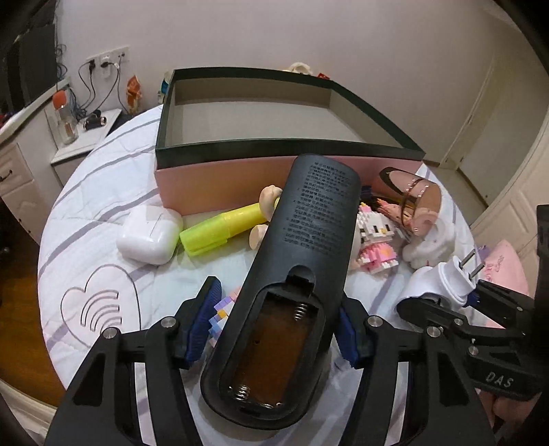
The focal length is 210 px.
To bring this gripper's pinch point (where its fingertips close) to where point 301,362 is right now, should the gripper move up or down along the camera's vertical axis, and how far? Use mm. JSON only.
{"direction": "down", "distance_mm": 20}

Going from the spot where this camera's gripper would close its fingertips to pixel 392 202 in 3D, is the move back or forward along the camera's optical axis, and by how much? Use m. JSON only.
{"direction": "forward", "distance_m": 0.023}

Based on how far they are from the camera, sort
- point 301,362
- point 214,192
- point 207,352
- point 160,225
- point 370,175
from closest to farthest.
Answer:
1. point 301,362
2. point 207,352
3. point 160,225
4. point 214,192
5. point 370,175

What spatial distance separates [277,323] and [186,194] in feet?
0.337

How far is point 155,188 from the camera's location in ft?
0.527

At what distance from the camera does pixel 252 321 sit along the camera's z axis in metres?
0.076

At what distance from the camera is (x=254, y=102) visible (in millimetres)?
298

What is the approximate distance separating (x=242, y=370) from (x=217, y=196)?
114 millimetres

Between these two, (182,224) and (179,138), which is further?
(179,138)

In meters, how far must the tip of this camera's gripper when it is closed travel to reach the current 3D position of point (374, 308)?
0.080

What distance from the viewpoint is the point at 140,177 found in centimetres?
16.4

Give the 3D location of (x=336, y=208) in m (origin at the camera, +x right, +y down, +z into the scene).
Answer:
(0.036, -0.009, 0.108)

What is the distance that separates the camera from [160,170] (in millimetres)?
115

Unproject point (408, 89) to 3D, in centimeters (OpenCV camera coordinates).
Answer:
(114.9, -112.0, 117.8)

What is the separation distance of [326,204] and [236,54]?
1.132 metres

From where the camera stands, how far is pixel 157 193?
0.158 m

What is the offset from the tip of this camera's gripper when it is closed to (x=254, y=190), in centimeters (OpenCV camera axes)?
(-1.1, -6.1, 2.6)

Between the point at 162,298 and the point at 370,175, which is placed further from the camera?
the point at 370,175

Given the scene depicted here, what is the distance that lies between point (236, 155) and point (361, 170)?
120mm

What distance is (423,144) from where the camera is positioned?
1.799 meters

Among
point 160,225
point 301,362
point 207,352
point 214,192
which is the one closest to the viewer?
point 301,362

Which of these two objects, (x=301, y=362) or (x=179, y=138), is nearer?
(x=301, y=362)

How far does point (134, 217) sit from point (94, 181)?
90mm

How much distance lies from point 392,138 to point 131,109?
1082 mm

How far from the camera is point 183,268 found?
0.125 meters

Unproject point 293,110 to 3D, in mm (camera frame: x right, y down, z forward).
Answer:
(39, -183, 302)

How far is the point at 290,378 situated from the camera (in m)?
0.067
